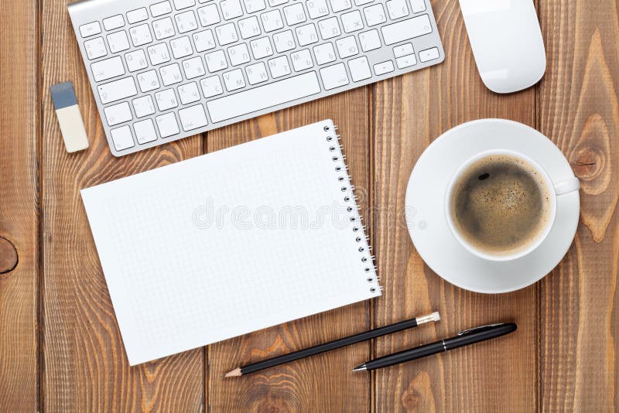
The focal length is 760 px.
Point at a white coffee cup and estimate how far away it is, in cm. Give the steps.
Pixel: (552, 205)
Edges: (447, 219), (579, 188)
Apparent size = sqrt((579 - 447)**2 + (219 - 188)**2) = 136 px
Actual size ~ 10.1 cm
Distance = focal length * actual size / apparent size = 760 * 10.1 / 136 = 56.4 cm
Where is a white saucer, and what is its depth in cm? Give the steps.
Pixel: (436, 221)
Edges: (472, 122), (497, 292)
Apparent size = sqrt((497 - 472)**2 + (292 - 122)**2) = 172 px
Actual size ~ 13.6 cm
Distance = focal length * actual size / apparent size = 760 * 13.6 / 172 = 60.1 cm
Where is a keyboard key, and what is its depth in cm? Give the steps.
Pixel: (263, 97)
Edges: (209, 113), (317, 81)
Apparent size = sqrt((317 - 209)**2 + (113 - 81)**2) = 113 px
Actual size ~ 9.3 cm
Distance = focal length * actual size / apparent size = 760 * 9.3 / 113 = 62.5 cm
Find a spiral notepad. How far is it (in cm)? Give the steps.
Pixel: (232, 241)
Edges: (107, 278), (355, 206)
Apparent size = sqrt((355 - 107)**2 + (278 - 206)**2) = 258 px
Actual size ~ 21.7 cm
Distance = focal length * actual size / apparent size = 760 * 21.7 / 258 = 63.9 cm
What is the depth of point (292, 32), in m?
0.629
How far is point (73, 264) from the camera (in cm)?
64.8
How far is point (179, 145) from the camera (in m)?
0.644
